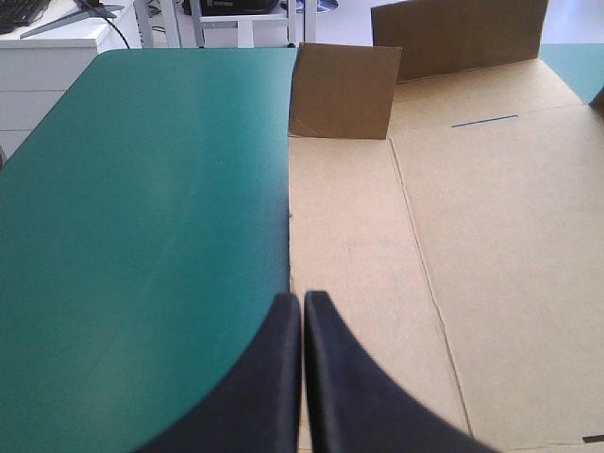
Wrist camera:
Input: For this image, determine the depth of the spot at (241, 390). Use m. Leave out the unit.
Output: 0.075
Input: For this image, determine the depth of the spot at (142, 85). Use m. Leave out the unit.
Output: 0.631
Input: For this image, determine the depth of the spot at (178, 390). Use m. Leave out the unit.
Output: 0.298
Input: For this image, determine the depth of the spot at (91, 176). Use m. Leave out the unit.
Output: 0.472
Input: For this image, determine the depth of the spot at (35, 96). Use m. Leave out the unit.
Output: 1.500
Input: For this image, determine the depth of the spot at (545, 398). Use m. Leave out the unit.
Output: 0.293
